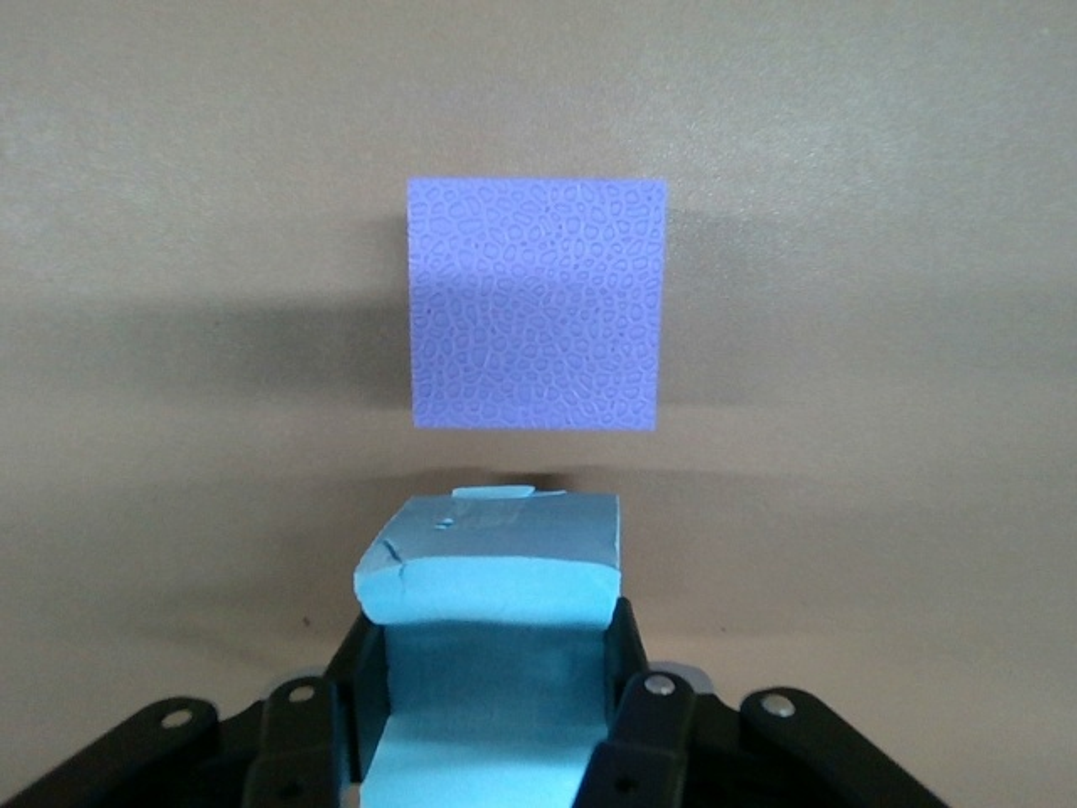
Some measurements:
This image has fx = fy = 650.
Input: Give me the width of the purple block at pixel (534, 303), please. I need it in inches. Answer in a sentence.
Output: The width across the purple block at pixel (534, 303) works out to 2.3in.
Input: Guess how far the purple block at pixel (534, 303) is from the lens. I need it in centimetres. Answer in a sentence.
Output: The depth of the purple block at pixel (534, 303) is 15.0cm.
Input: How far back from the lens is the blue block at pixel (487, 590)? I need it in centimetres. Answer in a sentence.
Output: In this image, the depth of the blue block at pixel (487, 590) is roughly 14.0cm.
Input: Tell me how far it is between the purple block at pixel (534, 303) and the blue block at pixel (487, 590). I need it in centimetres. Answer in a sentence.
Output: distance from the purple block at pixel (534, 303) to the blue block at pixel (487, 590) is roughly 6.5cm
